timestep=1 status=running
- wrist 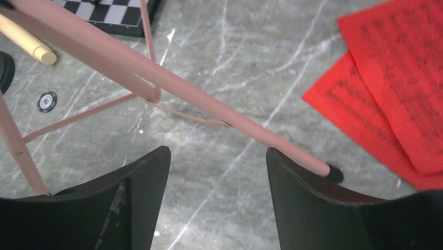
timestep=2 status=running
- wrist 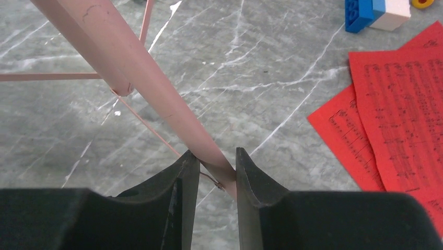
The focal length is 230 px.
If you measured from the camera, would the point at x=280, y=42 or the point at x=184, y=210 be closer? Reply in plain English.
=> The point at x=184, y=210 is in front.
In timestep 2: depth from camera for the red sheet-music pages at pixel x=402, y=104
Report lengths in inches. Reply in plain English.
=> I'd say 12.4 inches.
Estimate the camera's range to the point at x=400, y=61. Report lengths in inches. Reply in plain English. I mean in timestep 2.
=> That's 13.0 inches.
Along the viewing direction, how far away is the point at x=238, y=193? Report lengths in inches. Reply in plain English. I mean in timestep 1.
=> About 11.0 inches from the camera.
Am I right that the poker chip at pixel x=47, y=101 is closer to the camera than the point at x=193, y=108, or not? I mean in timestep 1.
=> No
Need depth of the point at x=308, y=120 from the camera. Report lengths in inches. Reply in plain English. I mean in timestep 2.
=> That's 11.4 inches.
